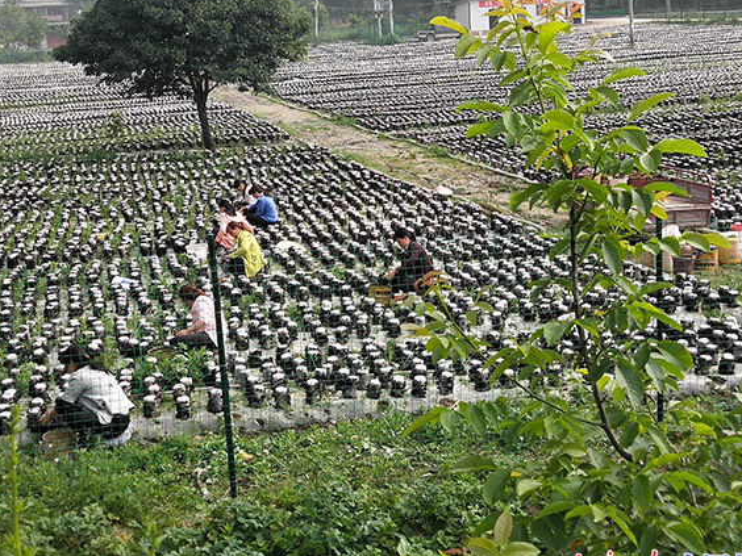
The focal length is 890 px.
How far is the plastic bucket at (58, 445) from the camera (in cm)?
580.9
